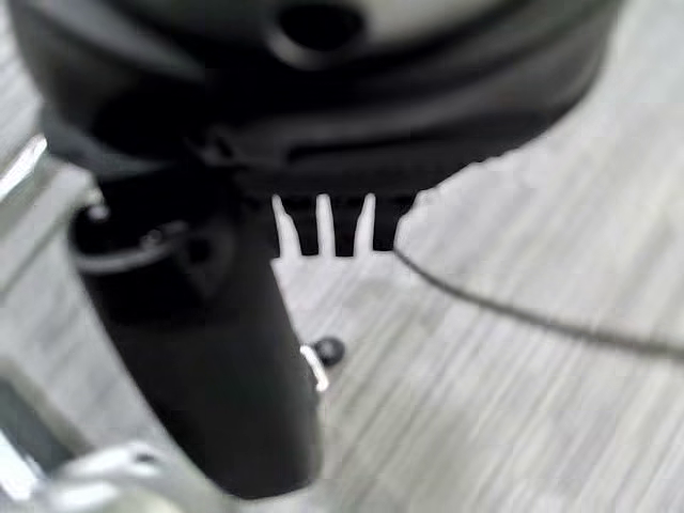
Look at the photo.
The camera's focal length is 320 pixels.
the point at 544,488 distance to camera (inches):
21.2
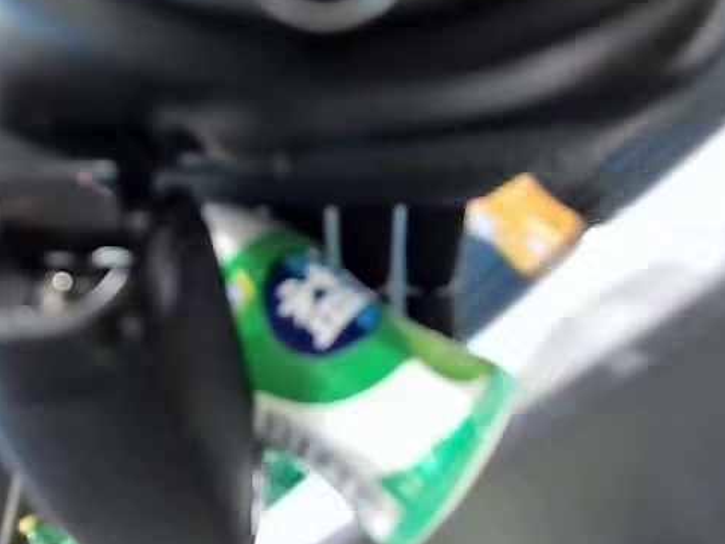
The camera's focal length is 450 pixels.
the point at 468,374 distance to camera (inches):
3.8
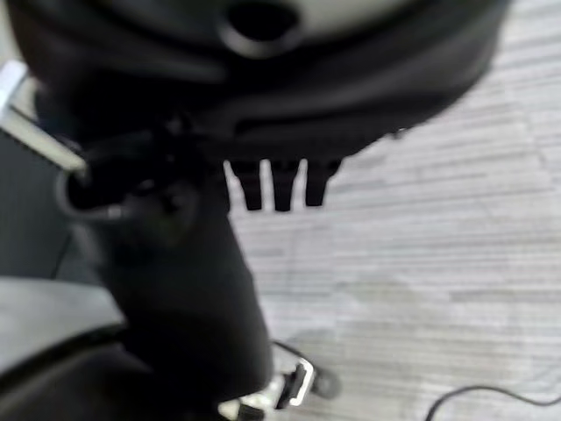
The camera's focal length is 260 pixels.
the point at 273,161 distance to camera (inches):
3.4
